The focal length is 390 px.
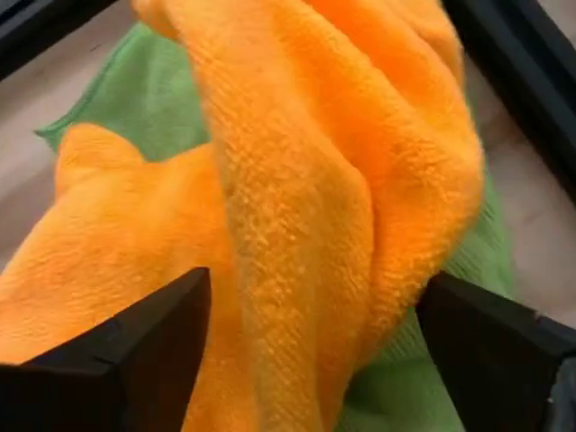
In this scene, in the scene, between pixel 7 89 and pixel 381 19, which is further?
pixel 7 89

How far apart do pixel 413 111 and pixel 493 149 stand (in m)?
0.08

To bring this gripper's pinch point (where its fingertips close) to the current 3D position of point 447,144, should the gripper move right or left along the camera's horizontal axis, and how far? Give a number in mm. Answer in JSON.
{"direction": "right", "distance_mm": 31}

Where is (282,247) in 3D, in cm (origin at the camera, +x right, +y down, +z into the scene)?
(-0.1, 0.7, 8.7)

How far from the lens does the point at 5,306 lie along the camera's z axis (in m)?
0.14

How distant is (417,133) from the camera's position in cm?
9.8

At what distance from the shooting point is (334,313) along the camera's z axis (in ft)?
0.31

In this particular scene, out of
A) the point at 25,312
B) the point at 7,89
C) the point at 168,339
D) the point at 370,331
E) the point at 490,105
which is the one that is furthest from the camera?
the point at 7,89

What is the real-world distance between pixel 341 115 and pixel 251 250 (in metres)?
0.04

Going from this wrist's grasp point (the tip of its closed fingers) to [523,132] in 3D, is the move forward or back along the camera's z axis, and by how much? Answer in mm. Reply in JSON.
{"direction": "forward", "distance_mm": 50}

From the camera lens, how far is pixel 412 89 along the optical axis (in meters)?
0.11

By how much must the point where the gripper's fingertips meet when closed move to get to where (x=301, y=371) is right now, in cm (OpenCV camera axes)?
(-0.6, 1.7, -1.9)

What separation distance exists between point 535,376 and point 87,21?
0.833ft

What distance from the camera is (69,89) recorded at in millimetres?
216

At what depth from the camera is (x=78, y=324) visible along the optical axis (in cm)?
13.4

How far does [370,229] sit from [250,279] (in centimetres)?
3.3

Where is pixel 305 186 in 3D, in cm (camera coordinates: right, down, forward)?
(0.4, -0.7, 8.9)

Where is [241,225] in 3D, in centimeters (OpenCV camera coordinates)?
(-1.0, 0.2, 8.7)

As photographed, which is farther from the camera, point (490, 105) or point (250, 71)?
point (490, 105)

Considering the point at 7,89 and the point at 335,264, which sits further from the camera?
the point at 7,89

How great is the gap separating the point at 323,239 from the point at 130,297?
0.08 metres

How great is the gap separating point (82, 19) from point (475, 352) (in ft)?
0.81

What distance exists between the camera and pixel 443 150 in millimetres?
97

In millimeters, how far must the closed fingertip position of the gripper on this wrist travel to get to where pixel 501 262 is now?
76

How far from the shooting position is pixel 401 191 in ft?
0.33

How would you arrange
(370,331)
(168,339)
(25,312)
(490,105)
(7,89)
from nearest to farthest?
(168,339)
(370,331)
(25,312)
(490,105)
(7,89)

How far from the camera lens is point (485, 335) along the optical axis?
2.97 inches
